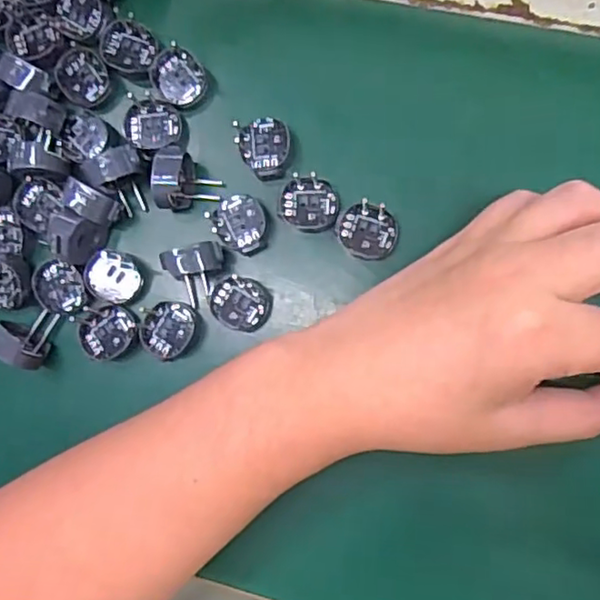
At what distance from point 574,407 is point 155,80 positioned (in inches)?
9.62

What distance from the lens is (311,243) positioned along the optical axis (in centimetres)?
31.1

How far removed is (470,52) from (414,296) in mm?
132

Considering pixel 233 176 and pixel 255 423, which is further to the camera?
pixel 233 176

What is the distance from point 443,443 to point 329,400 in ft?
0.153

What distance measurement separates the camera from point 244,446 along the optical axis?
0.816 feet

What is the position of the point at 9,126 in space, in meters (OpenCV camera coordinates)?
(-0.148, -0.088, 0.324)

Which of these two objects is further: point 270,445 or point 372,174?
point 372,174

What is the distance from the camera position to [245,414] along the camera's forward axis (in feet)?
0.827

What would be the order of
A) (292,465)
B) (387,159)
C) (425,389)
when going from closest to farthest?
(425,389)
(292,465)
(387,159)

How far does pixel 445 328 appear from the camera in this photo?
0.760 feet

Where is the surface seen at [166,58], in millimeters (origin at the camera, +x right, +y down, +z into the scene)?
(-66, -120, 315)

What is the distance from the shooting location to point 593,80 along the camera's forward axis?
11.70 inches

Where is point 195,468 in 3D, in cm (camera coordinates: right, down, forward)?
(-4.1, 6.7, 25.1)

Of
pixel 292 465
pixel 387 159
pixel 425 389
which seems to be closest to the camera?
pixel 425 389

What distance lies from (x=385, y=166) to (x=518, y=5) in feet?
0.319

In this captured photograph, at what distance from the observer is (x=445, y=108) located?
305 mm

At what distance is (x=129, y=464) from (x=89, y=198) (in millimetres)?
126

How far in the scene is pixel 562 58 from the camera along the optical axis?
299 mm

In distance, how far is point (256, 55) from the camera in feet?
1.032

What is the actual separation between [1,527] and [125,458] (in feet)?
0.207

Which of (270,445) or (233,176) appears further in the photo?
(233,176)

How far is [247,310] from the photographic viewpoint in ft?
1.000
